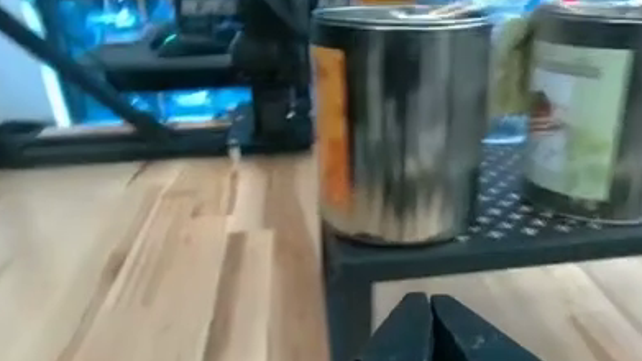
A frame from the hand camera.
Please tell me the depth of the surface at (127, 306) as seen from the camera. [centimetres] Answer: About 43.8 cm.
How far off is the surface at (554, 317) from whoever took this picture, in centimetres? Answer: 37.7 cm, roughly.
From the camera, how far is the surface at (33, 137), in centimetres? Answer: Approximately 81.3 cm.
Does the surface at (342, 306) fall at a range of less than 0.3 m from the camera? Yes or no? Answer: yes
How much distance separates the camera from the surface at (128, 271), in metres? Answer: Roughly 0.486 m from the viewpoint.
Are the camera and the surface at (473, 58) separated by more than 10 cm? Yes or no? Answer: yes
